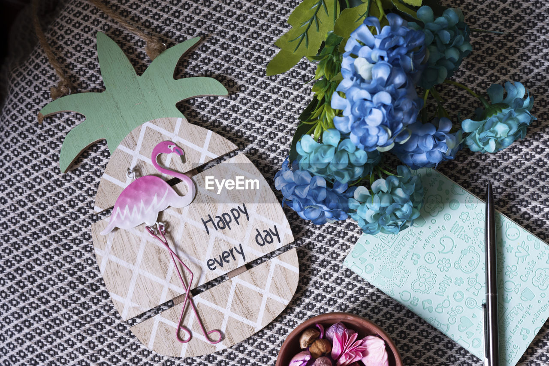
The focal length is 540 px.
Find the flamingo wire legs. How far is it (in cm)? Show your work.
Position in the image: (185, 288)
Opposite edges: (158, 222), (212, 343)
Size in pixels = √((212 - 158)² + (343 - 222)²) = 133 px
True size ≈ 10.0 cm
Distance = focal length · true size / size in pixels = 540 · 10.0 / 133 = 40.6 cm
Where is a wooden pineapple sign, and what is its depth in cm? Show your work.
Position in the image: (190, 226)
Opposite edges: (103, 34), (236, 342)
Size in pixels = √((236 - 103)² + (342 - 34)²) = 335 px
True size ≈ 25.6 cm
Distance = focal length · true size / size in pixels = 540 · 25.6 / 335 = 41.3 cm
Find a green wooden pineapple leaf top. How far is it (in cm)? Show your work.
Position in the image: (127, 98)
Opposite edges: (40, 116), (198, 40)
Size in pixels = √((198 - 40)² + (116 - 40)²) = 175 px
True size ≈ 13.6 cm
Distance = focal length · true size / size in pixels = 540 · 13.6 / 175 = 42.0 cm
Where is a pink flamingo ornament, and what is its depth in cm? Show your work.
Position in the image: (147, 212)
Opposite edges: (155, 146), (190, 339)
Size in pixels = √((190 - 155)² + (339 - 146)²) = 196 px
True size ≈ 14.8 cm
Distance = focal length · true size / size in pixels = 540 · 14.8 / 196 = 40.8 cm
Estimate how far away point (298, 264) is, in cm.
40.5
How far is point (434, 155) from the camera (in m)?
0.331
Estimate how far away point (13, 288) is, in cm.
42.0
